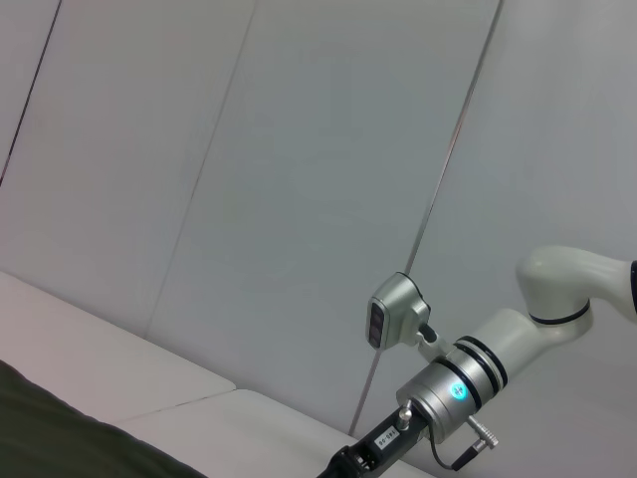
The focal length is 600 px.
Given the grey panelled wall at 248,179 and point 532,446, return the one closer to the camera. Looks like point 532,446.
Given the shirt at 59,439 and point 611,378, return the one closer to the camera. Looks like the shirt at 59,439.
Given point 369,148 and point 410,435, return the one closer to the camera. Looks like point 410,435.
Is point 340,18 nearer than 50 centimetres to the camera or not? no
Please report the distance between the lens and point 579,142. 78.0 centimetres, roughly.
